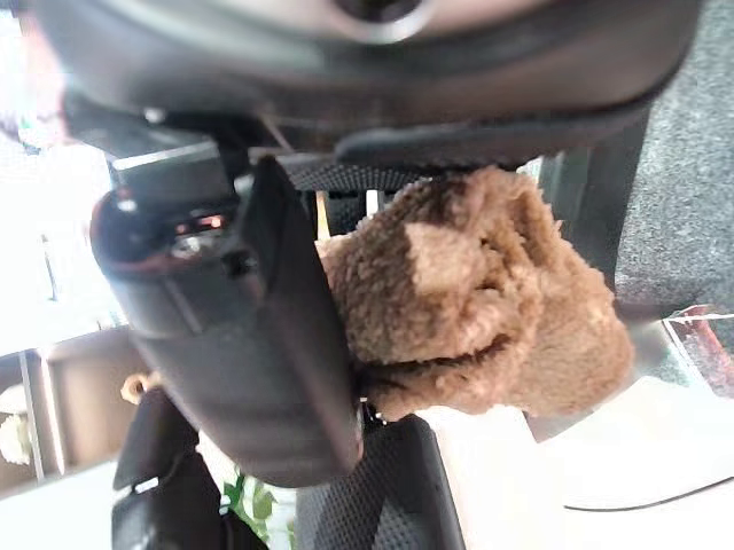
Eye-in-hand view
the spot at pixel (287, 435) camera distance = 7.6 cm
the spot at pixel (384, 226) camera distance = 7.9 cm
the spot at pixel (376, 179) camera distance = 7.7 cm
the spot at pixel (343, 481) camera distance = 12.0 cm
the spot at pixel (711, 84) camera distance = 41.6 cm
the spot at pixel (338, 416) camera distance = 7.9 cm
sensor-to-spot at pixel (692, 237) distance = 48.1 cm
